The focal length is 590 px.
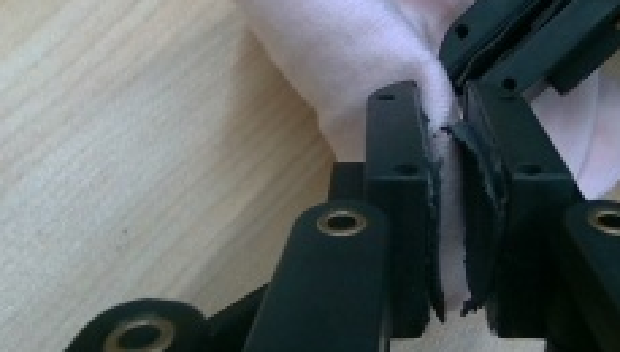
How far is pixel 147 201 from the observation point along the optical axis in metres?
0.124

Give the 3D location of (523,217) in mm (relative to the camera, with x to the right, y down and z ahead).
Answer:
(28, 6, 74)

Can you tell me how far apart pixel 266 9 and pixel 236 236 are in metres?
0.048

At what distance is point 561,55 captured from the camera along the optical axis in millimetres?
107

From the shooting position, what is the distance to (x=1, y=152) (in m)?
0.124

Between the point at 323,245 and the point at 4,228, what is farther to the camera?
the point at 4,228

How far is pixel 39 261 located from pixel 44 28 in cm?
5.5

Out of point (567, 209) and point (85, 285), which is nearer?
point (567, 209)

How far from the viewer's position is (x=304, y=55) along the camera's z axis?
0.323ft

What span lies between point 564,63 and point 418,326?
65mm

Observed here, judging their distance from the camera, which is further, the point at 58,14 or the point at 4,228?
the point at 58,14

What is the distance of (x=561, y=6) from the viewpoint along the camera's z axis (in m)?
0.113

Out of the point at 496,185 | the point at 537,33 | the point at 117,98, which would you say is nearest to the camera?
the point at 496,185

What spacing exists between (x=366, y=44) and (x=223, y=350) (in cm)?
5.2

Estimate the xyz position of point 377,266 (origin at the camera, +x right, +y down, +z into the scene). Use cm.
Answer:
(0.8, 1.0, 6.5)

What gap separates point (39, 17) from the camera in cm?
14.1

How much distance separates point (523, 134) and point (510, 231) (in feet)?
0.053

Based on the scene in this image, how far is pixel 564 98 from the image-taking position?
0.143 meters

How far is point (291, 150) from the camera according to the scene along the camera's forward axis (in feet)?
0.442

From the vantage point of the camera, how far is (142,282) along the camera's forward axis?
11.6cm

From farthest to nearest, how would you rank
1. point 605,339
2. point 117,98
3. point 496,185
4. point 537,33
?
point 117,98, point 537,33, point 496,185, point 605,339

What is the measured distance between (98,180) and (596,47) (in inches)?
4.08

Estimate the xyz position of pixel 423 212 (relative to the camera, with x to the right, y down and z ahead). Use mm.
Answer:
(15, 5, 75)
